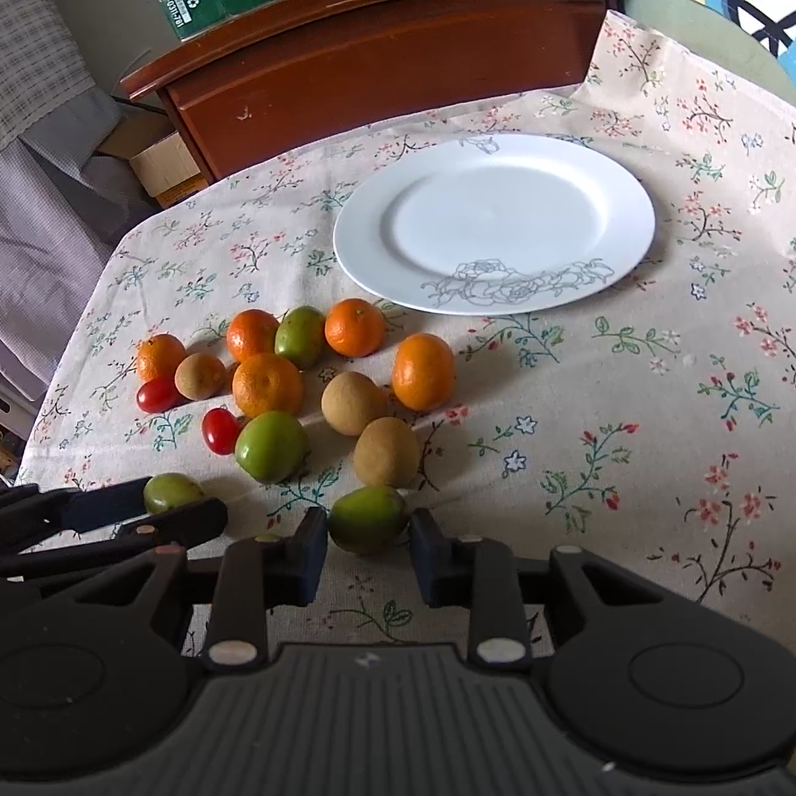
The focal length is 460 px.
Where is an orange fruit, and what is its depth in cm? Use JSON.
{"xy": [353, 324], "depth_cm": 21.6}
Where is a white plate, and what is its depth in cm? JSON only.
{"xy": [486, 225], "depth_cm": 25.8}
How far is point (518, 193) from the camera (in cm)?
26.7
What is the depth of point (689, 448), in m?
0.150
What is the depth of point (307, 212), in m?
0.332
